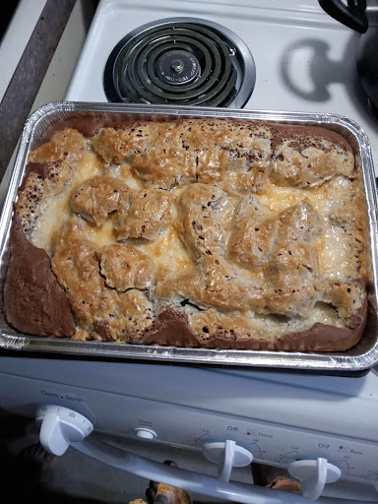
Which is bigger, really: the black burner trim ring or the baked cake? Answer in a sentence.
Between the baked cake and the black burner trim ring, the bigger item is the baked cake.
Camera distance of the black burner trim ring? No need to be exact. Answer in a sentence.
From the look of it, the black burner trim ring is 0.82 m from the camera.
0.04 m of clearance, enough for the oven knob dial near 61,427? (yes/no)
no
